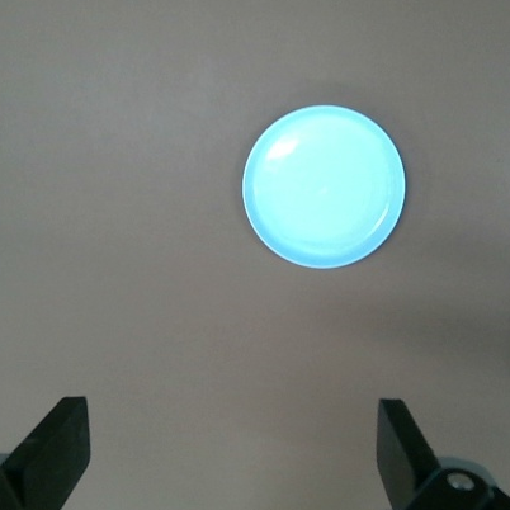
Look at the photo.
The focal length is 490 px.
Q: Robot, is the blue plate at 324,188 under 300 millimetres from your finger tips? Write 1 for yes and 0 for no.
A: 0
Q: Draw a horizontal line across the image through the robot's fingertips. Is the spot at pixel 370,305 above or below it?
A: above
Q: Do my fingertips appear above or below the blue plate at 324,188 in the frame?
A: below
